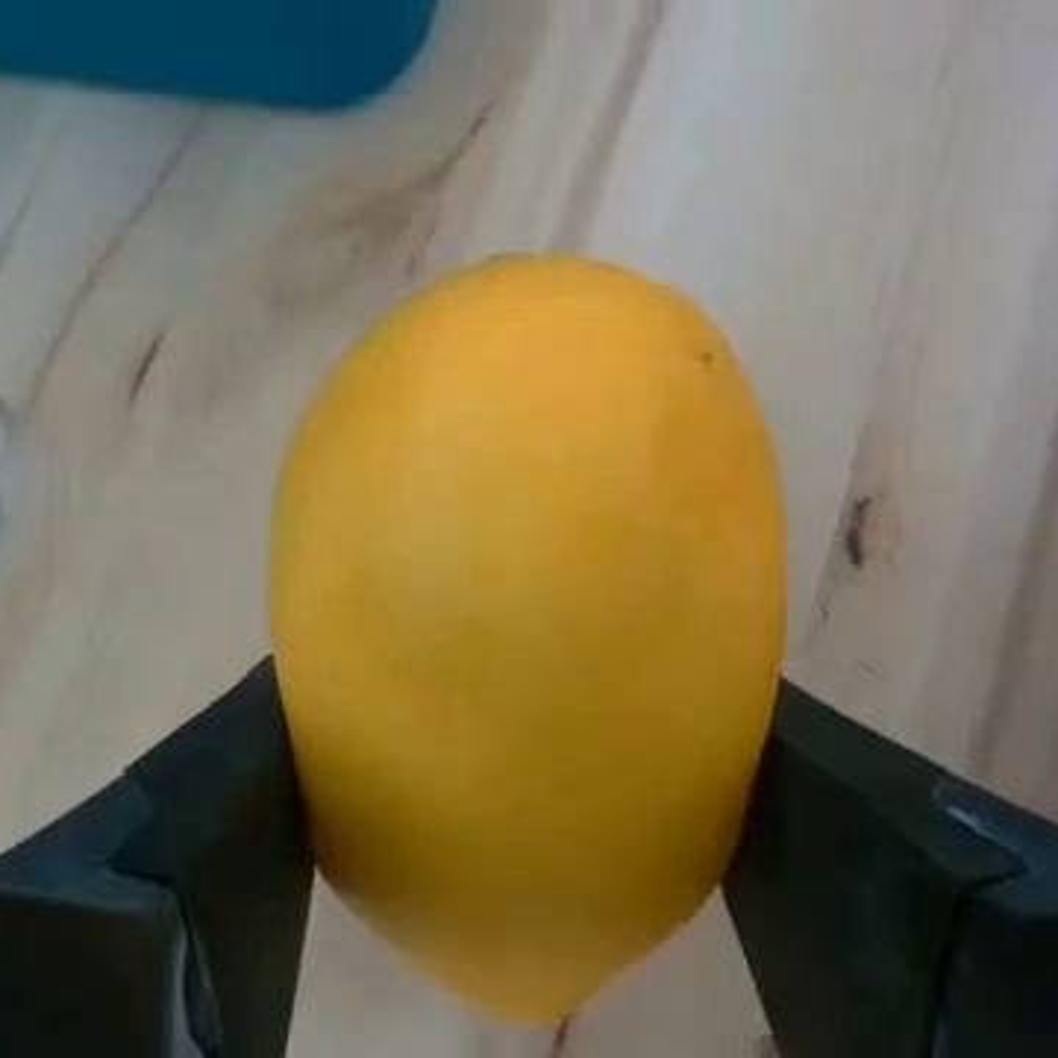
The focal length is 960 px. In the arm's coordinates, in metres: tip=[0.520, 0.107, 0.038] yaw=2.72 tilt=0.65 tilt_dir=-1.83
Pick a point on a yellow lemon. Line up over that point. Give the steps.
Yellow lemon: at (533, 615)
Where the gripper would land: (508, 705)
Gap right in the picture: about 0.003 m
Gap up in the picture: about 0.003 m
Picture right, in the arm's axes = (cos(yaw), sin(yaw)) = (cos(2.72), sin(2.72)) = (-0.912, 0.409)
Picture up, in the arm's axes = (-sin(yaw), cos(yaw)) = (-0.409, -0.912)
Move = gap right * picture right + gap up * picture up = 0.003 * (-0.912, 0.409) + 0.003 * (-0.409, -0.912) = (-0.004, -0.002) m
New position = tip + move = (0.520, 0.107) + (-0.004, -0.002) = (0.516, 0.105) m
Length of the move = sqrt((-0.004)^2 + (-0.002)^2) = 0.004 m
Already lined up (within 0.02 m)? 0.004 < 0.02, so yes
